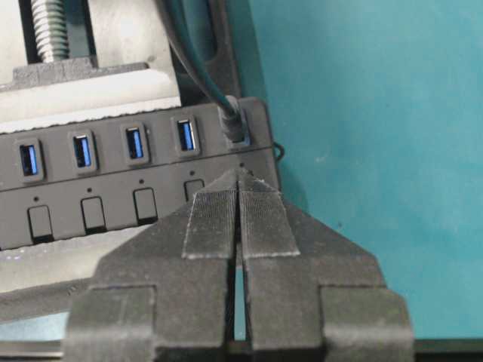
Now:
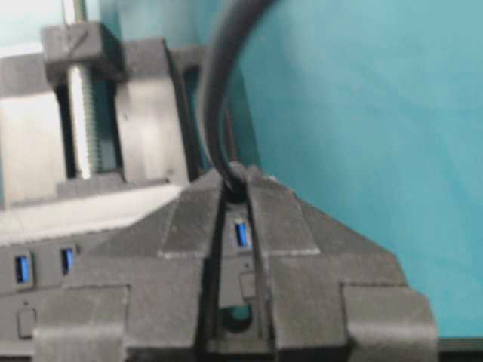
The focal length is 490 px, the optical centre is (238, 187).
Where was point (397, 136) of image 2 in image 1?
[417, 21]
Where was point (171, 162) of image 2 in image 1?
[152, 48]
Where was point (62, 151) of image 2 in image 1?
[20, 34]
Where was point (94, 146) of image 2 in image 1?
[58, 25]
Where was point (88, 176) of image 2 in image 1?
[51, 61]
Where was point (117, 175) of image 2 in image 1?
[86, 59]
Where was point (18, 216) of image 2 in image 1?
out of view
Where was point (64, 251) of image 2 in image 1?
[26, 149]
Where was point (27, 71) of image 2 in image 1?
out of view
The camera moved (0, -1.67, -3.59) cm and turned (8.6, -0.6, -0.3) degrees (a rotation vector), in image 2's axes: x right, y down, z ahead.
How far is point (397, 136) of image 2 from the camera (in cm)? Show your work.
Same point in image 1: (417, 21)
Lens distortion: small
Corrected for the turn = (417, 21) rotated by (-8.6, 0.6, 0.3) degrees = (417, 100)
Shift in y = 100 - 136 = -36 px
Pixels from centre = 100 - 187 = -87 px
Depth = (focal length * move down - pixels from centre * move ahead) / shift = (490 * (-1.67) - (-87) * (-3.59)) / (-36) = (-818.3 - 312.33) / (-36) = -1130.63 / (-36) = 31.4 cm
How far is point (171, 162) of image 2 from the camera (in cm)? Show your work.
Same point in image 1: (152, 48)
Lens distortion: small
Corrected for the turn = (152, 48) rotated by (-8.6, 0.6, 0.3) degrees = (160, 125)
Shift in y = 125 - 162 = -37 px
Pixels from centre = 125 - 187 = -62 px
Depth = (focal length * move down - pixels from centre * move ahead) / shift = (490 * (-1.67) - (-62) * (-3.59)) / (-37) = (-818.3 - 222.58) / (-37) = -1040.88 / (-37) = 28.1 cm
